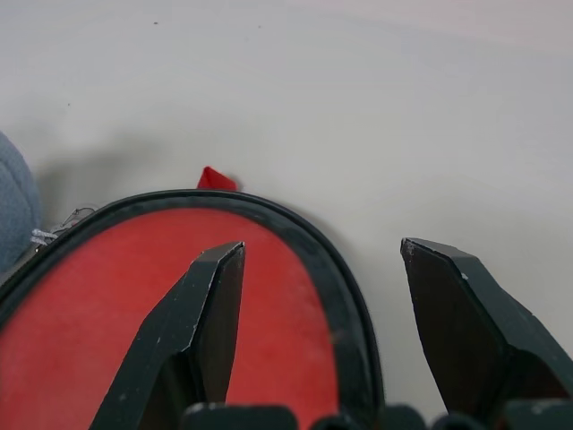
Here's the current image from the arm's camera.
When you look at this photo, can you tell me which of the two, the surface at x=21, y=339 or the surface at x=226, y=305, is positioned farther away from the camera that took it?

surface at x=21, y=339

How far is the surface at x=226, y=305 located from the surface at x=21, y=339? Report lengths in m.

0.132

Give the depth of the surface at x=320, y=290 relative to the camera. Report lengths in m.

0.148

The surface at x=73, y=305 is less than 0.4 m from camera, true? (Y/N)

Y

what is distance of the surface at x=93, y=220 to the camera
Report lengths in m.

0.178

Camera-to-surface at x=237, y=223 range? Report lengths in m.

0.172

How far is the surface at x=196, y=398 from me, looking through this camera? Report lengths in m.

0.064

